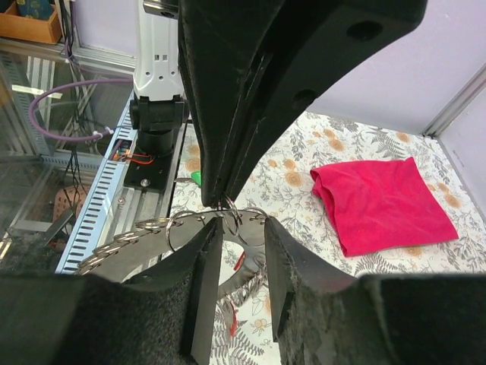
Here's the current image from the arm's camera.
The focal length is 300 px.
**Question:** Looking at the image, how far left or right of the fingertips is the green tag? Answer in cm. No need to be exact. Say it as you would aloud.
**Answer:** Left nine centimetres

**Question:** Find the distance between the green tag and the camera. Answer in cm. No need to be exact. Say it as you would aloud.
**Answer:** Fifty-four centimetres

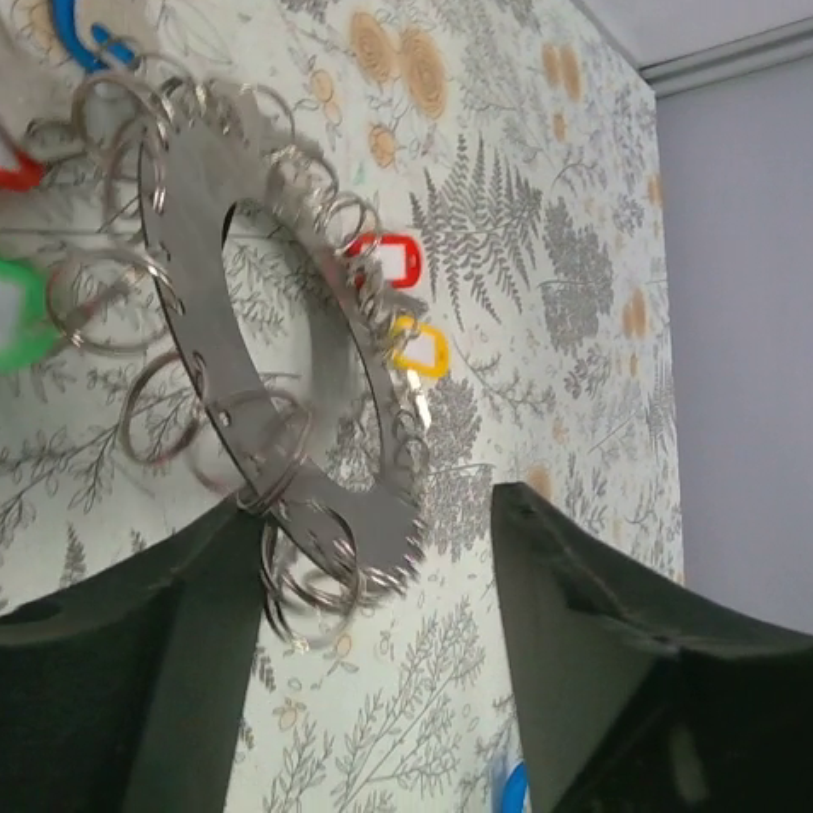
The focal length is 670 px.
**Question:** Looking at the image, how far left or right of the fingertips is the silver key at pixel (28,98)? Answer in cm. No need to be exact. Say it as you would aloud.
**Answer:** Left eight centimetres

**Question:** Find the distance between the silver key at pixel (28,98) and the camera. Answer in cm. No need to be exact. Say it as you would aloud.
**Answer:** Sixteen centimetres

